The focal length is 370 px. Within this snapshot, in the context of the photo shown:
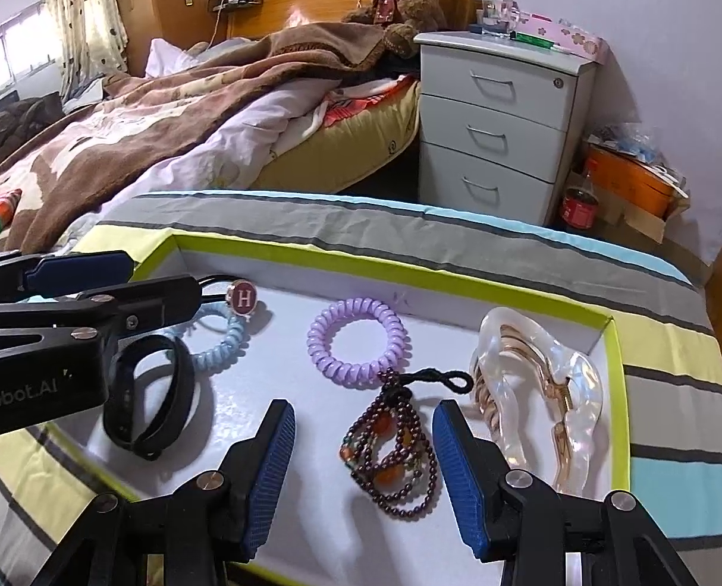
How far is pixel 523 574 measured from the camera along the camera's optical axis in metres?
0.046

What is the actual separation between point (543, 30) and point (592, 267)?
96.7 centimetres

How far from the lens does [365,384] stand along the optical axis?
0.175 metres

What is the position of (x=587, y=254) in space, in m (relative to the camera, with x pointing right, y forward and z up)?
(0.172, 0.240, 0.032)

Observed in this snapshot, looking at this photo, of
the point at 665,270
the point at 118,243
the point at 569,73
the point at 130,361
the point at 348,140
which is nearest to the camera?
the point at 130,361

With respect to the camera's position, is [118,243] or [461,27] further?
[461,27]

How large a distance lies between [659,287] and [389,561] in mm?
267

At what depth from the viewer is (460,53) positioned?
703mm

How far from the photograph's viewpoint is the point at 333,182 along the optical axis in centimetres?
81.9

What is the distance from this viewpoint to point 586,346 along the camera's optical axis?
17.4 centimetres

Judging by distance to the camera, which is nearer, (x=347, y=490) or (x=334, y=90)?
(x=347, y=490)

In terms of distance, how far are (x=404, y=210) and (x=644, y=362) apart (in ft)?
0.671

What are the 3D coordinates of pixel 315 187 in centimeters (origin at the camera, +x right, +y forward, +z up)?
(-10.0, 78.6, 23.5)

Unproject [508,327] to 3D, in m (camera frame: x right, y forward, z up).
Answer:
(0.065, 0.151, -0.015)

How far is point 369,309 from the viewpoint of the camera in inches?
7.96

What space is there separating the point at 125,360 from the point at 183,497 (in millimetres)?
137

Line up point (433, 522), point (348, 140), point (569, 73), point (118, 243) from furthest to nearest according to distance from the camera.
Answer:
point (348, 140) > point (569, 73) > point (118, 243) > point (433, 522)

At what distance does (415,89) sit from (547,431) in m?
0.955

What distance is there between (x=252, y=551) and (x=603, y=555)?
0.077 metres

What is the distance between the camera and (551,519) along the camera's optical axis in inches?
2.31

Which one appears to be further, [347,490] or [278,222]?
[278,222]

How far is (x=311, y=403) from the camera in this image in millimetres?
170

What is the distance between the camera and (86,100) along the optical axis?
61.56 inches
